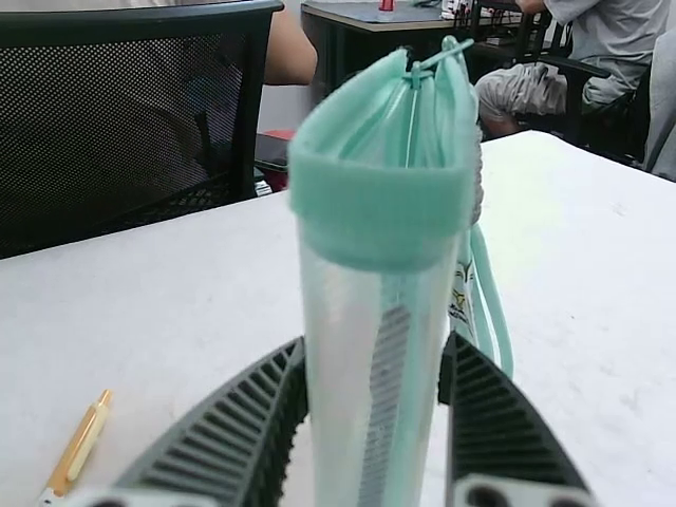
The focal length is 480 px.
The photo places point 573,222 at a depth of 48.4 centimetres.
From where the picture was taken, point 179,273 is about 41.4 centimetres away.
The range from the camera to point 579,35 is 203.5 centimetres.
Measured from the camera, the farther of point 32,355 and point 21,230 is point 21,230.
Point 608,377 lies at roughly 31.8 centimetres from the camera.
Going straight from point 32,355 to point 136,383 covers 8.7 centimetres.
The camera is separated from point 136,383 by 31.7 centimetres.
